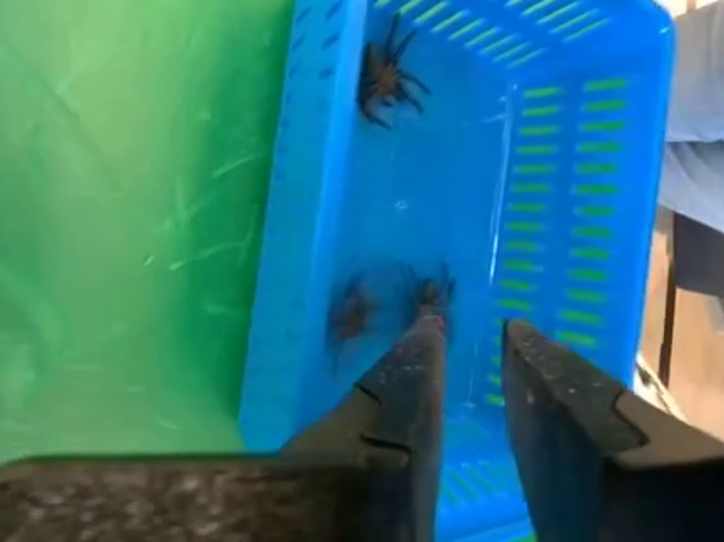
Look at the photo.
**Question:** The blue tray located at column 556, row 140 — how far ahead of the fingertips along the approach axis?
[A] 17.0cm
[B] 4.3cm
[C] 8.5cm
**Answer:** C

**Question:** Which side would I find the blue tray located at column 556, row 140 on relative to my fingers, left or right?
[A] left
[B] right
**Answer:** B

